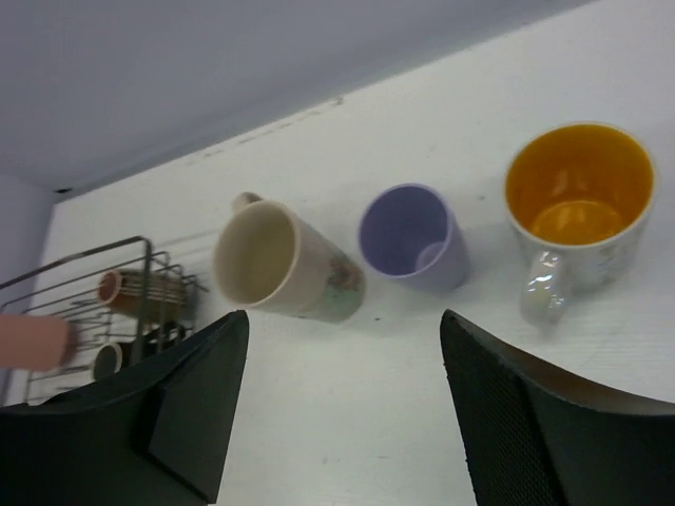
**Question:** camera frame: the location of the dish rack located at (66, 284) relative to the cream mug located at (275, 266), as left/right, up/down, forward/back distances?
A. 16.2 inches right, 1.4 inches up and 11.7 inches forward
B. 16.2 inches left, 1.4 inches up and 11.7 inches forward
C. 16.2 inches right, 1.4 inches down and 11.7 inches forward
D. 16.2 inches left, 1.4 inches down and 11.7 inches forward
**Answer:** D

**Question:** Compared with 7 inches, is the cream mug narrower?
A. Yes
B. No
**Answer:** A

